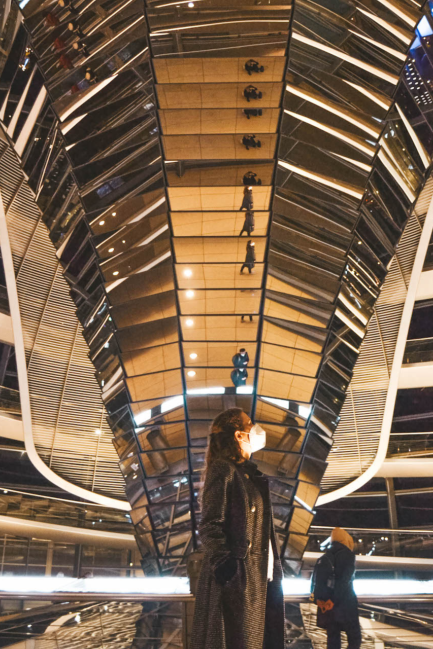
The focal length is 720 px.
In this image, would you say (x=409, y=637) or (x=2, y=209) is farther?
(x=2, y=209)

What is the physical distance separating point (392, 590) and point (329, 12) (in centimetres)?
736

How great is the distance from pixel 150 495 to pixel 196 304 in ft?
13.1

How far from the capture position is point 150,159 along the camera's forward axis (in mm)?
10310

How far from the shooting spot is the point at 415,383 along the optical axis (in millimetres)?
24153

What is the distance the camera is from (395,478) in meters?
33.2

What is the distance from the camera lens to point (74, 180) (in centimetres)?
1056

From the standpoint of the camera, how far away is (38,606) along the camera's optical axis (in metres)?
9.93

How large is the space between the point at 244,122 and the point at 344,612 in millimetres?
6583

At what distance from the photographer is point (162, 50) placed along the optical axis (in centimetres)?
929

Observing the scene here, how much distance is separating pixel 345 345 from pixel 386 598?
6.22 m

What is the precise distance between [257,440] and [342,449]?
14.9m

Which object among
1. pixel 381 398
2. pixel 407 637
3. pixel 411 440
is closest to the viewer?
pixel 407 637

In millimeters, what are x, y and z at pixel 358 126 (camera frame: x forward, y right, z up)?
(10082, 2013, 2816)

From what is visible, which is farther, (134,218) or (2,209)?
(2,209)

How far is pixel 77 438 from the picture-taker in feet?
55.8

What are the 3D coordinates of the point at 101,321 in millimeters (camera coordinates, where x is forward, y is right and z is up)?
(12423, -1972, 62)

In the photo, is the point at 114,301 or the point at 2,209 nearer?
the point at 114,301

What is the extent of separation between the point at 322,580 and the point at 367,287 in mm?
7046

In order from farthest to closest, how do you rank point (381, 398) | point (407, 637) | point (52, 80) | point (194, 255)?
1. point (381, 398)
2. point (194, 255)
3. point (52, 80)
4. point (407, 637)

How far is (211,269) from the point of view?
11.6 metres

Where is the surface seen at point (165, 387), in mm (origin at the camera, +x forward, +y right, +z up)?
(12620, -887, -1080)

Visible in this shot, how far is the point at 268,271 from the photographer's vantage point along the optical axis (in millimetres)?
11488
